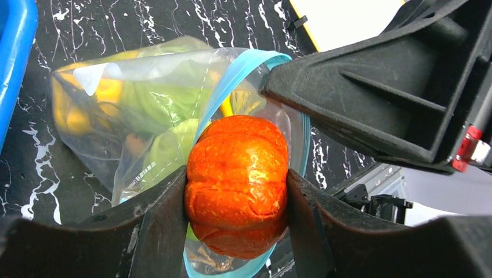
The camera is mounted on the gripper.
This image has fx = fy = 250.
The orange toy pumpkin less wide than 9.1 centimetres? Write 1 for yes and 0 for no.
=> 1
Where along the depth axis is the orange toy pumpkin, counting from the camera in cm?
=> 11.4
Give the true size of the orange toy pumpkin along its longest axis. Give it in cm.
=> 7.2
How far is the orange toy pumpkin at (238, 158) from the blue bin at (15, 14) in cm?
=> 22.7
